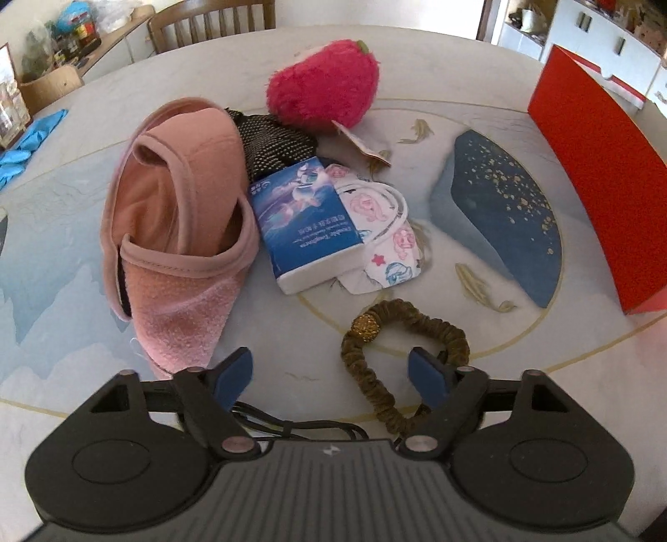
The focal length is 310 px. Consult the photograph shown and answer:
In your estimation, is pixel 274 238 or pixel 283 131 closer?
pixel 274 238

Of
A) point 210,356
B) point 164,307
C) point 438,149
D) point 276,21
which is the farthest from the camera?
point 276,21

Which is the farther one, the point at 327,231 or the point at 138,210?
the point at 138,210

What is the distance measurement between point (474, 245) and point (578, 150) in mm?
184

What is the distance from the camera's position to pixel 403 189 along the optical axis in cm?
23.2

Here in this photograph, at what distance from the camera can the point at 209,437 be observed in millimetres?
61

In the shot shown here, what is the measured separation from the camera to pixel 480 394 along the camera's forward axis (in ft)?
0.26

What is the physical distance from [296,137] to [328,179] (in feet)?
0.26

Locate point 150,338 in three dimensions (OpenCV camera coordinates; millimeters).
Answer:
(-88, 29, 131)

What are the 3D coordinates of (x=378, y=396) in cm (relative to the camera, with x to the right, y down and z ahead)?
(2.5, 6.2, 15.3)

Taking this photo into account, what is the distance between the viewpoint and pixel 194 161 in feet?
0.45

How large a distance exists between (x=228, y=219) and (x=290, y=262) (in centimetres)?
4.1

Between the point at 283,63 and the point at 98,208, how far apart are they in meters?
0.30

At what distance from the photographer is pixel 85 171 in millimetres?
260

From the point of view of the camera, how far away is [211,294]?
0.524 ft

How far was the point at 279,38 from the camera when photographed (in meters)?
0.40

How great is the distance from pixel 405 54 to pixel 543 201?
12.08 inches

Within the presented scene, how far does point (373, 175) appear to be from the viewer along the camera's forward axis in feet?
0.78

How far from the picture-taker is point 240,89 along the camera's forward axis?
31.4cm

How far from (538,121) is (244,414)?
43.0cm

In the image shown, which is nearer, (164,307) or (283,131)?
(164,307)

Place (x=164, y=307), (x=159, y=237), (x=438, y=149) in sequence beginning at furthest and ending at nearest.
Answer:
(x=438, y=149), (x=159, y=237), (x=164, y=307)

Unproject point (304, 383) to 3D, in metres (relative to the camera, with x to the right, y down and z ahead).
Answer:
(-0.014, 0.058, 0.165)
